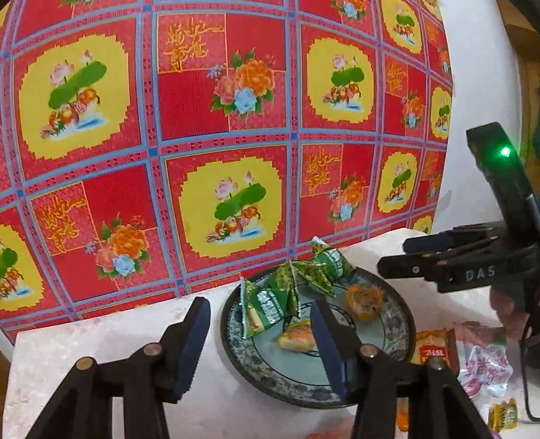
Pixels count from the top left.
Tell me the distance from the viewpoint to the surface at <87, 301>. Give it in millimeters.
about 203 millimeters

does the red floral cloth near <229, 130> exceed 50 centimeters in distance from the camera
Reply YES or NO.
NO

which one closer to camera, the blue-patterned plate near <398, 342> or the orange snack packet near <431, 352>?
the orange snack packet

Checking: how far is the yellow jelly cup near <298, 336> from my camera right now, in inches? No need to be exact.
about 7 inches

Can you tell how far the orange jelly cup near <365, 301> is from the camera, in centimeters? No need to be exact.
about 21 centimeters

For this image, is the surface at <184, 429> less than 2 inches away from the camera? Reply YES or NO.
NO

